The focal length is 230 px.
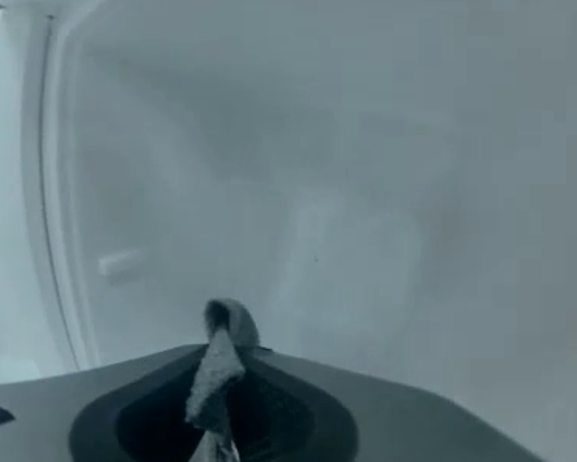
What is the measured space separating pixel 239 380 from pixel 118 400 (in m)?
0.048

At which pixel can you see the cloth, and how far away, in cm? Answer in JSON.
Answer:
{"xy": [219, 357], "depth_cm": 8.9}

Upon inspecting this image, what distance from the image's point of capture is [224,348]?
0.310 ft

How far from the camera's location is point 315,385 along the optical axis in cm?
7.1

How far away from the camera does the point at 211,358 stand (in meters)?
0.087

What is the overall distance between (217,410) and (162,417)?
26 mm

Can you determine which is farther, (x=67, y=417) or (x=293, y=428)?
(x=293, y=428)

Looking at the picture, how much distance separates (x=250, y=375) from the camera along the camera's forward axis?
3.16 inches

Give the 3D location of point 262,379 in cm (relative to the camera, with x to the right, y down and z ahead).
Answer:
(-0.7, 5.2, 7.5)

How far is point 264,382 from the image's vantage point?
74 mm

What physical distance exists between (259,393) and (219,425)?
0.102ft

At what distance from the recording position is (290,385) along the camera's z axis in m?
0.070

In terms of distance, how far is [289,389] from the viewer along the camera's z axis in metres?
0.068

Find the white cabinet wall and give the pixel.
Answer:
[374,148]

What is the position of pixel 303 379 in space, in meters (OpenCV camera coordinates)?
(0.007, 0.050, 0.075)

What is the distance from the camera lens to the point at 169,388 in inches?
2.50
